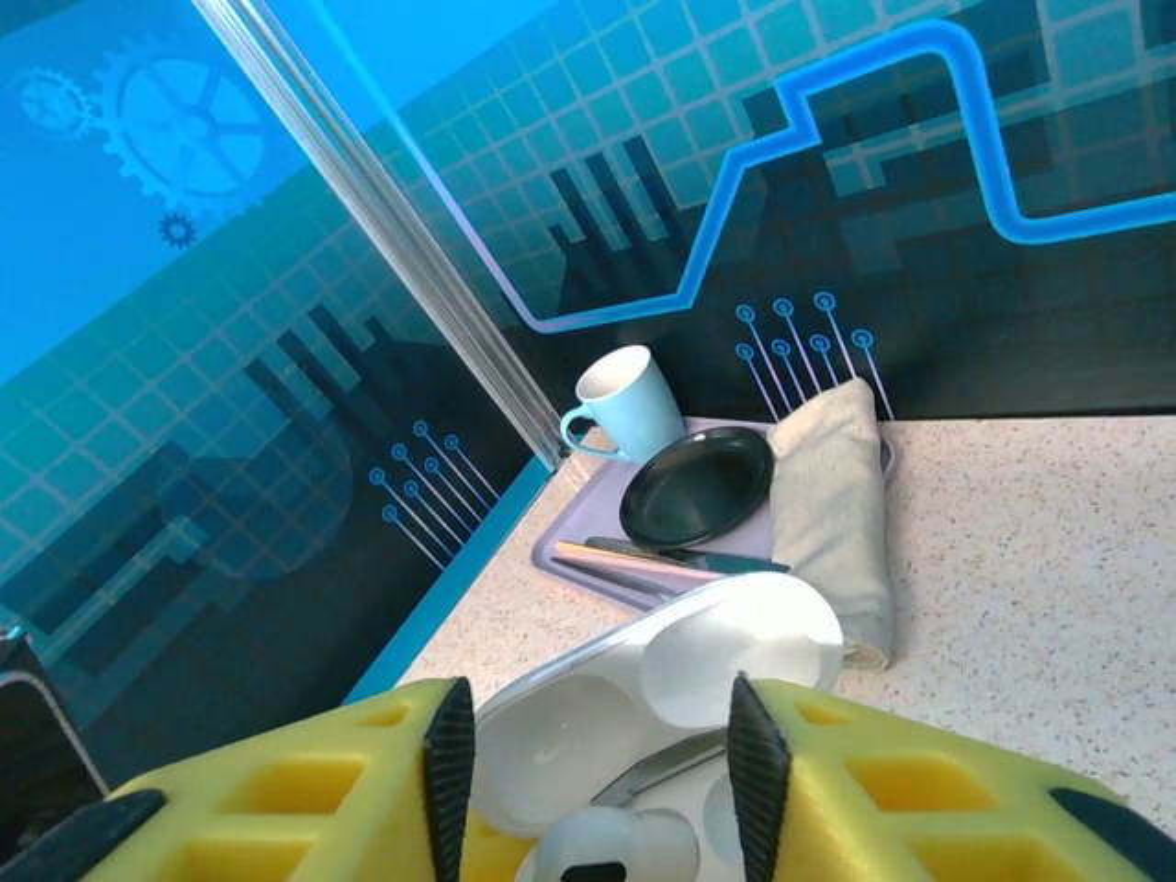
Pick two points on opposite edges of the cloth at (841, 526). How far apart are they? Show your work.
Real size ≈ 8.4 cm
Endpoints: (774, 531), (882, 523)
Size in pixels = √((882 − 774)² + (531 − 523)²) = 108 px
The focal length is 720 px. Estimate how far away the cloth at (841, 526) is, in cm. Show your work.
Depth = focal length × real size / size in pixels = 720 × 8.4 / 108 = 56.0 cm
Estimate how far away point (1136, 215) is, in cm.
41.0
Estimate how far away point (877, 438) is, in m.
0.559
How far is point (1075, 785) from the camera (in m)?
0.062
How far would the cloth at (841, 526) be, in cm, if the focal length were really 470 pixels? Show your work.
Depth = focal length × real size / size in pixels = 470 × 8.4 / 108 = 36.6 cm
